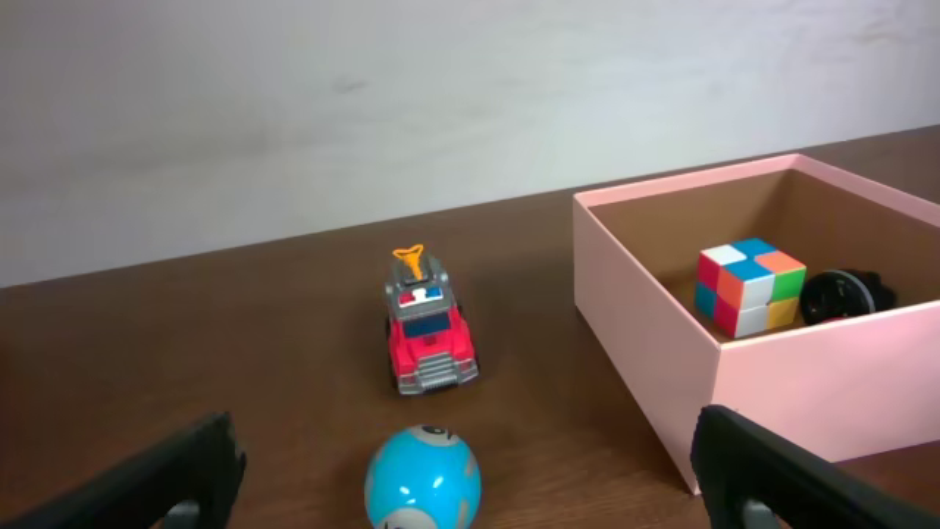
Tell me the sideways distance I'd have to cover to line up with the colourful cube near (749, 287). No need to be exact.

right: 19cm

Camera frame question: should the TCP go up or down to point at the blue ball near (422, 478)?

down

On which side, left or right, of the fingers is the blue ball near (422, 478)?

left

What is the remaining forward travel for the fingers to reach the blue ball near (422, 478)? No need to be exact.

9cm

How far apart are the jaw tips and the truck near (432, 353)? No need to be exact.

23cm

Looking down the gripper's axis, how far ahead of the tips is the colourful cube near (749, 287)? No need to be exact.

22cm

